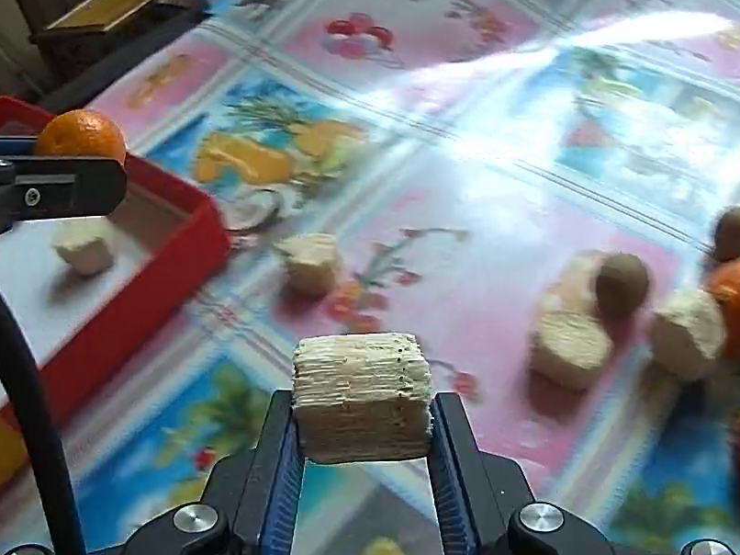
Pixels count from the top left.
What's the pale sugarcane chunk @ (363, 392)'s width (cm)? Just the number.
2.8
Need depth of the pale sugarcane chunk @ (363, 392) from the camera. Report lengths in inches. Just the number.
4.4
